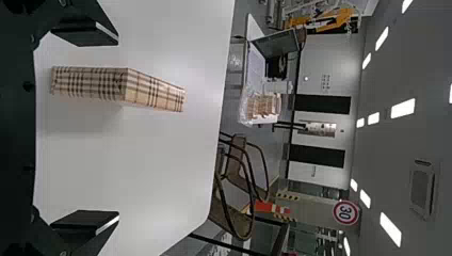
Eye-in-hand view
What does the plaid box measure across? approximately 3.1 cm
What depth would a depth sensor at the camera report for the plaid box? approximately 22.1 cm
